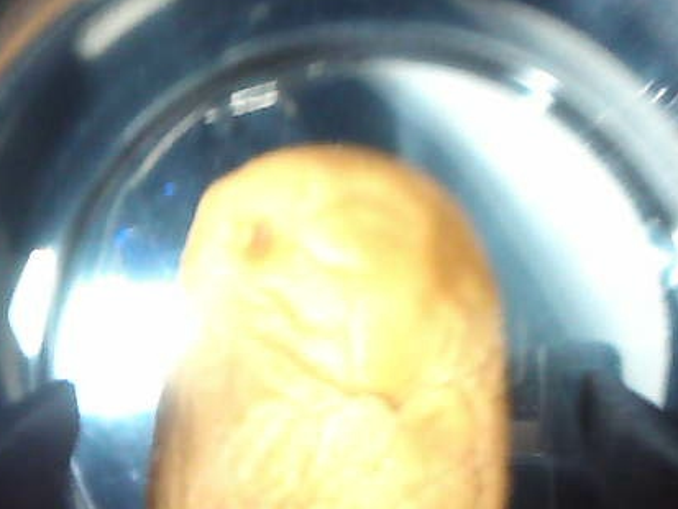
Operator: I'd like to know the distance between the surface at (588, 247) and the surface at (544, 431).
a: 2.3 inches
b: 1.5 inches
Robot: b
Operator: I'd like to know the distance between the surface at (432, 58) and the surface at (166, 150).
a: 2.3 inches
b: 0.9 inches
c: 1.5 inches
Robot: a
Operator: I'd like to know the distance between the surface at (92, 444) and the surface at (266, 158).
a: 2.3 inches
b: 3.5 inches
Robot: b
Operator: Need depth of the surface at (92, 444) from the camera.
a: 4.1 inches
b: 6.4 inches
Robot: b
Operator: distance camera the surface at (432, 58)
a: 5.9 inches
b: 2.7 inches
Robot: a
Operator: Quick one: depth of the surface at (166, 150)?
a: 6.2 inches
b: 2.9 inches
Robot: a
